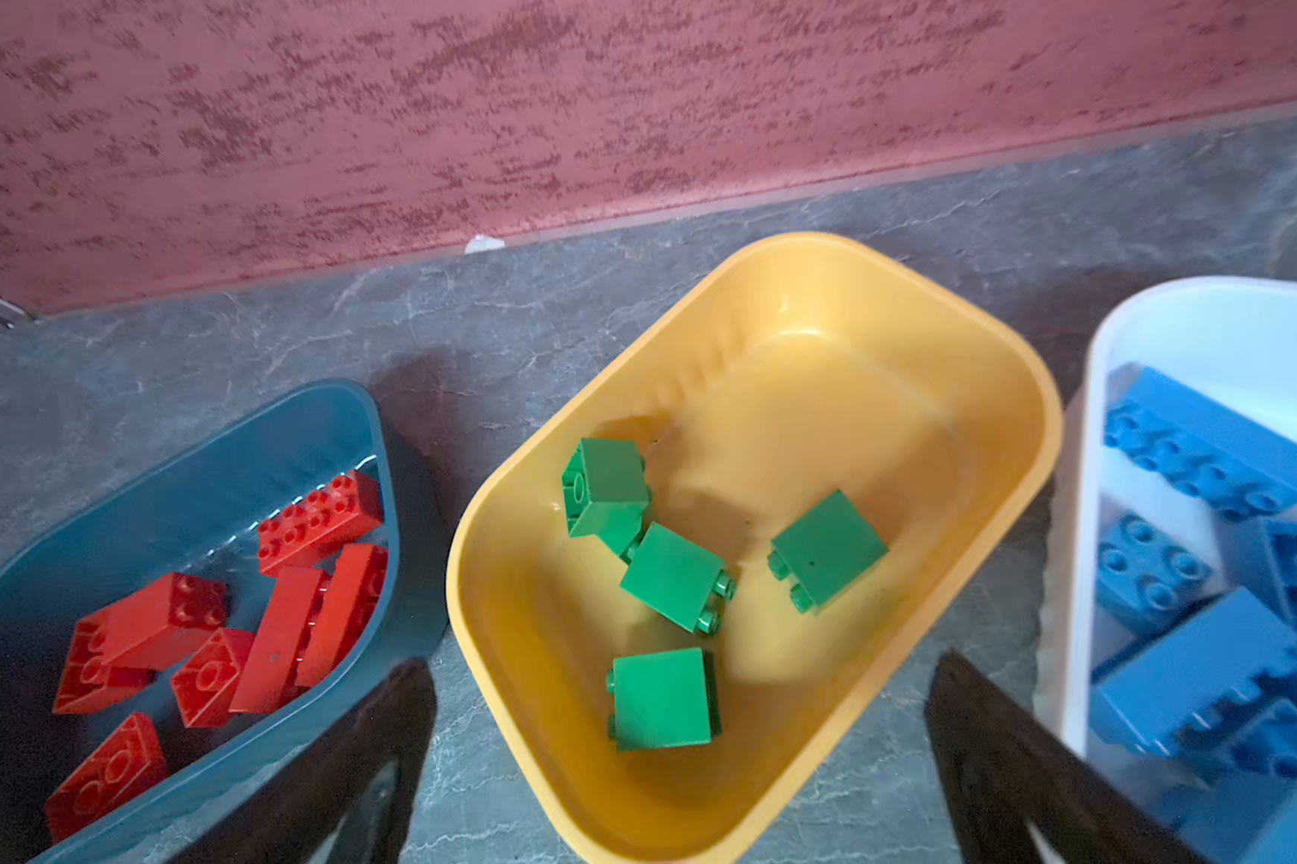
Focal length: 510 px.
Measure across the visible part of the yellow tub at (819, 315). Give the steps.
Real span ~ 24.5 cm
Edge pixels: (525, 776), (936, 284)
Span in pixels = sqrt((936 - 525)**2 + (776 - 284)**2) = 641 px
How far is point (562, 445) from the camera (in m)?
0.246
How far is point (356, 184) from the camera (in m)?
0.405
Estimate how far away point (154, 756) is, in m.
0.251
